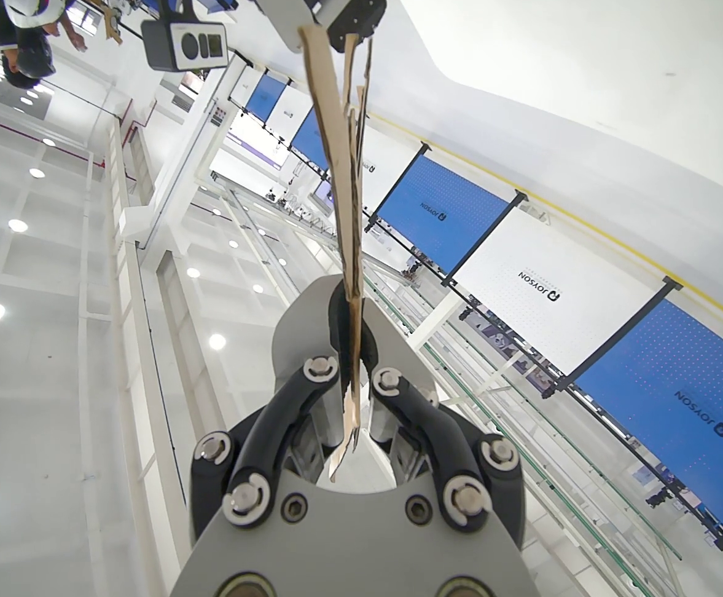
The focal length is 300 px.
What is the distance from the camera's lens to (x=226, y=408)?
4323 mm

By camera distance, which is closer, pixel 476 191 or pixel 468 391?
pixel 476 191

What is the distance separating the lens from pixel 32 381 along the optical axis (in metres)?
3.357

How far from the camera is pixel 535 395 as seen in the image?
474.8 centimetres

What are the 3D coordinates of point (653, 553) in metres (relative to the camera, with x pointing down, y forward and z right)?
(3.362, 3.364, 3.893)

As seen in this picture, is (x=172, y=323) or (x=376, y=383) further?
(x=172, y=323)

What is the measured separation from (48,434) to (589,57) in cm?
525.2

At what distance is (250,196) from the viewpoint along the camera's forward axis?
689.7cm

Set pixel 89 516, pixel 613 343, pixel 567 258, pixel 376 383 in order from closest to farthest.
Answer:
pixel 376 383 → pixel 613 343 → pixel 567 258 → pixel 89 516

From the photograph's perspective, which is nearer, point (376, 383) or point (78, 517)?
point (376, 383)

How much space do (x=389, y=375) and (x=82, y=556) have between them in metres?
4.722

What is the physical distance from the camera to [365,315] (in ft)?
0.388

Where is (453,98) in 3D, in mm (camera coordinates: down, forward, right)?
(-1538, 2248, 709)

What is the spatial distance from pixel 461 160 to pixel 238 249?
5.556 metres

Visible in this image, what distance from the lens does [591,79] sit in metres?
0.370

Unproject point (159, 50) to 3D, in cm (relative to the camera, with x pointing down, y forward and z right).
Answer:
(-18.7, 20.6, -15.2)

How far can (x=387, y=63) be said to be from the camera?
2472 millimetres

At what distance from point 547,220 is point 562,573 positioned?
5.006 meters

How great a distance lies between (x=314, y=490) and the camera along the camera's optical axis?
6.1 cm

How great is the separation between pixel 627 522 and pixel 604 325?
3597 mm

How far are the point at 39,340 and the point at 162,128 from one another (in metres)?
5.273

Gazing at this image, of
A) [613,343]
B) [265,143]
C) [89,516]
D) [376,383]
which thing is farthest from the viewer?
[265,143]

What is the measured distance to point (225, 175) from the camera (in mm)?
6760
